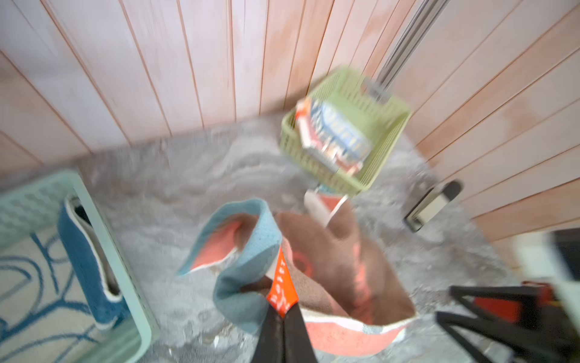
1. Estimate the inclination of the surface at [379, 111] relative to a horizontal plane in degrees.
84
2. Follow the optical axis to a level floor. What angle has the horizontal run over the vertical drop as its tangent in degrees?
32
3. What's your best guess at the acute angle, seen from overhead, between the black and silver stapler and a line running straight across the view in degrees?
39
